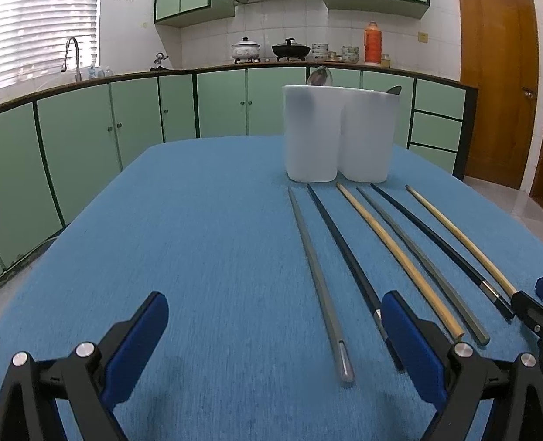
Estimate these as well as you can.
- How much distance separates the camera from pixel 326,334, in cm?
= 14.0
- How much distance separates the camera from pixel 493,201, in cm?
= 151.6
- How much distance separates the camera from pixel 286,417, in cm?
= 9.8
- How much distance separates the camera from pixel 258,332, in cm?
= 14.3
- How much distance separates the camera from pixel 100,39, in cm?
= 141.0
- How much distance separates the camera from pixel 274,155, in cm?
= 44.8
